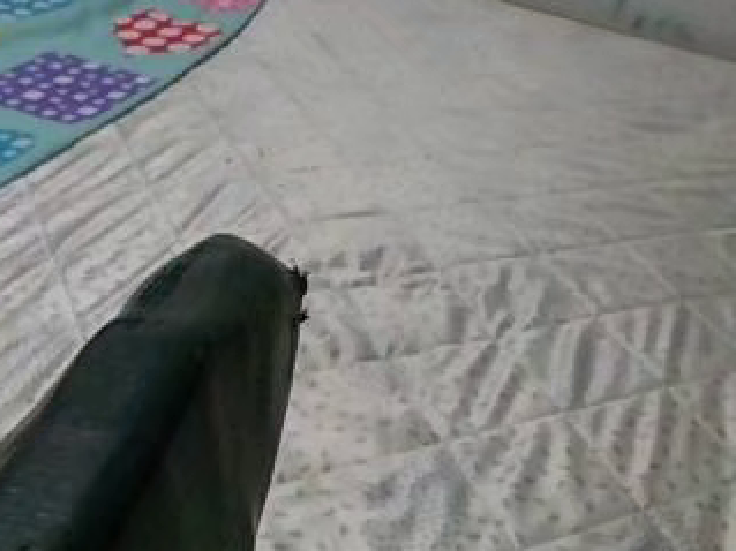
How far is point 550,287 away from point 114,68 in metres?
0.553

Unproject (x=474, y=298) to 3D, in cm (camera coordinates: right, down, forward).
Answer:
(8.8, 1.9, 77.5)

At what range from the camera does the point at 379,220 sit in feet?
2.834

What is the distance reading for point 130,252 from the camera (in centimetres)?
79.0

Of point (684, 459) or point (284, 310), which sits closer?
point (284, 310)

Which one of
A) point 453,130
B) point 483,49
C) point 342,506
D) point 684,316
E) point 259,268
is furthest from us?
point 483,49

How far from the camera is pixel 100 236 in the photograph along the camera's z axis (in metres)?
0.805

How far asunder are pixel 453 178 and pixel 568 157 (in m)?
0.150

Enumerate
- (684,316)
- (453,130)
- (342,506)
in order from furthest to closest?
(453,130) → (684,316) → (342,506)

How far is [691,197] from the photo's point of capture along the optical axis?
958 millimetres

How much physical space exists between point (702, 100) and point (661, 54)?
0.480 ft

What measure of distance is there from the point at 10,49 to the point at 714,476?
84.9cm

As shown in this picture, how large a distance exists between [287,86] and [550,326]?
0.472 m

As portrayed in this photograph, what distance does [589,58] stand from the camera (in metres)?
1.248

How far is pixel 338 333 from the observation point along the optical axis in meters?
0.724

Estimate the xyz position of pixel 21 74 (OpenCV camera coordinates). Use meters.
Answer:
(-0.351, -0.207, 1.029)

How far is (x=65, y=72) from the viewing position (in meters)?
1.040

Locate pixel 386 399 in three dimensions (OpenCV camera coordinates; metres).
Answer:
(0.014, 0.087, 0.668)

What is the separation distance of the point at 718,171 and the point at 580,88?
22.9cm

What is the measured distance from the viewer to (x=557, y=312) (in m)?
0.770

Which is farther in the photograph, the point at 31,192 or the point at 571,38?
the point at 571,38

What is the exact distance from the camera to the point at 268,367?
90 millimetres

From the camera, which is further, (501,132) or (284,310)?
(501,132)
